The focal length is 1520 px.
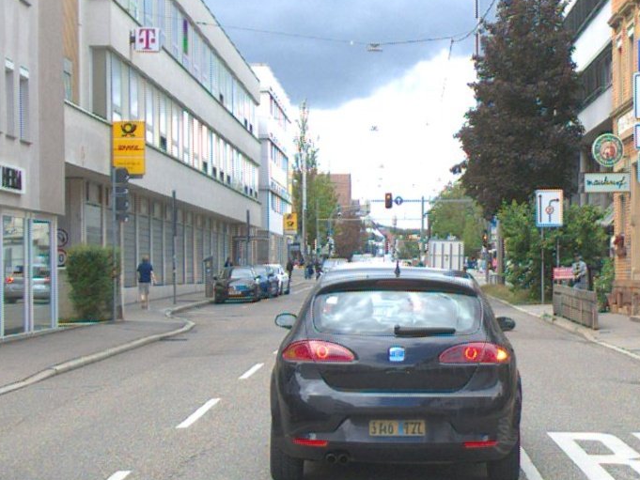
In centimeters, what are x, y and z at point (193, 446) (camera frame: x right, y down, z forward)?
(-109, 170, 1317)

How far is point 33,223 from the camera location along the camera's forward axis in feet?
108

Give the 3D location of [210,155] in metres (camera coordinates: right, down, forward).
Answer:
(-5.41, -3.98, 75.87)

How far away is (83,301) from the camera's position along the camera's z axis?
124 feet

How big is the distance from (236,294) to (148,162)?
25.6ft

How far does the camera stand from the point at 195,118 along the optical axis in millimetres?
70826

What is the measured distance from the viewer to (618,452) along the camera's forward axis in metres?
12.5

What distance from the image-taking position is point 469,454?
9480 millimetres

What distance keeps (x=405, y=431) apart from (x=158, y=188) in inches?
1943

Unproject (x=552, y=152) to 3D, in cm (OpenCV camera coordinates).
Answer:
(879, -316, 5711)

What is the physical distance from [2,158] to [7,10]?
113 inches

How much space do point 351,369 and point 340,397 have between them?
0.61 ft

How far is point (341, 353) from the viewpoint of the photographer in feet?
32.3

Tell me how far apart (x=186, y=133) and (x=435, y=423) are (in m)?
58.3

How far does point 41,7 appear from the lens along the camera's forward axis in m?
33.4

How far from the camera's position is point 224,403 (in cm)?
1722

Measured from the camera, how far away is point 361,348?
381 inches

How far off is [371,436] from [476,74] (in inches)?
2398
